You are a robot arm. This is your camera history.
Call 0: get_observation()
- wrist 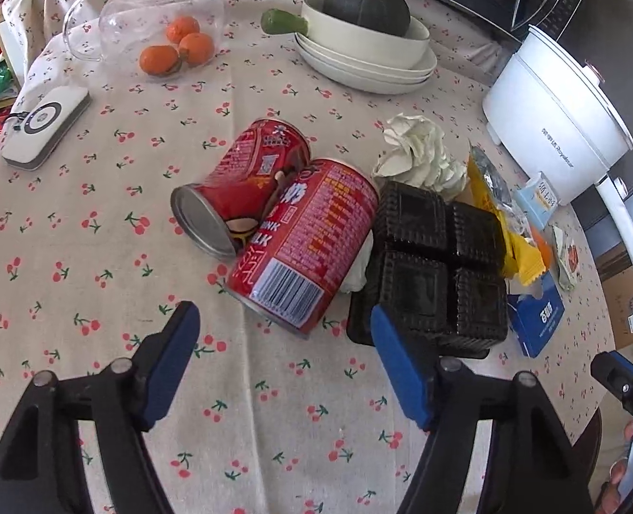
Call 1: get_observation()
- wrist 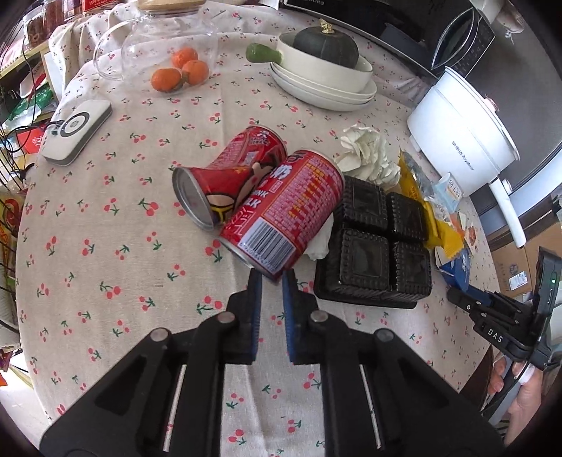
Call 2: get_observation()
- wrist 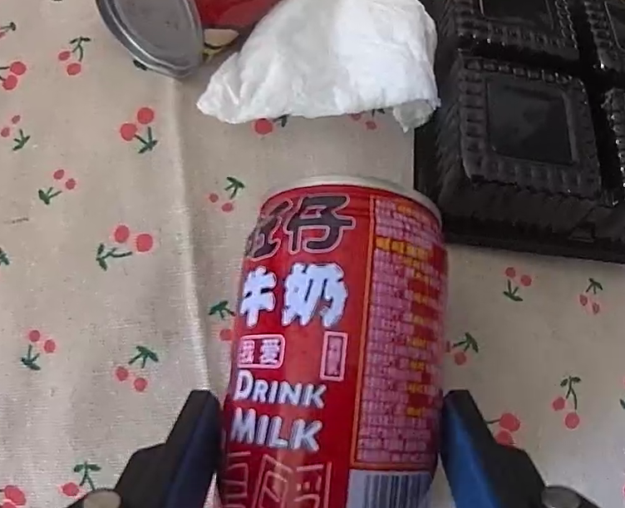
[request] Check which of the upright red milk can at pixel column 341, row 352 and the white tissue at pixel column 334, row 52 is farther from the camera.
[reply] the white tissue
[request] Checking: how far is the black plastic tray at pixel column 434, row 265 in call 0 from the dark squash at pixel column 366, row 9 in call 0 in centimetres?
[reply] 25 cm
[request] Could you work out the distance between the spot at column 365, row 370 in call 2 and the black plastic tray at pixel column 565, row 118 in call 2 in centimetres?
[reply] 10 cm
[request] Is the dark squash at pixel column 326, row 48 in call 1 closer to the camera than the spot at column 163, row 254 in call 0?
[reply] nope
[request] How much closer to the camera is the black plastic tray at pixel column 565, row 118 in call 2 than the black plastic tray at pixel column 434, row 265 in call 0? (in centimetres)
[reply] 3 cm
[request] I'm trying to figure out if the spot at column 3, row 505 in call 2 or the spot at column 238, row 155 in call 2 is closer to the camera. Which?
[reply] the spot at column 3, row 505 in call 2
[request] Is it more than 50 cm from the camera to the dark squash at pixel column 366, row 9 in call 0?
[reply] nope
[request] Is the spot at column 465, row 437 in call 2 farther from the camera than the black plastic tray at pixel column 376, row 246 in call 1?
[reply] nope
